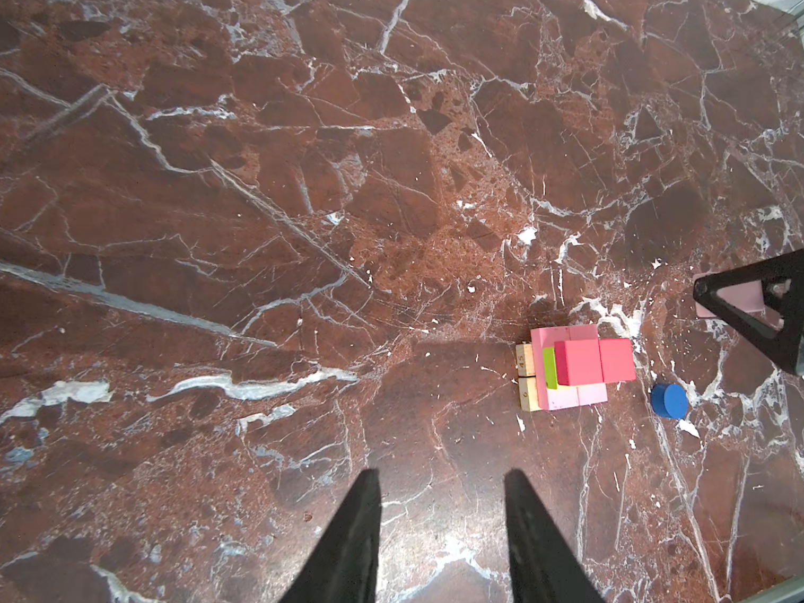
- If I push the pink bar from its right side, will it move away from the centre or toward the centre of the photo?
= toward the centre
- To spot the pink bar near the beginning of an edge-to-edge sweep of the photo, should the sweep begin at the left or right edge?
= right
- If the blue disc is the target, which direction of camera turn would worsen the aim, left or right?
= left
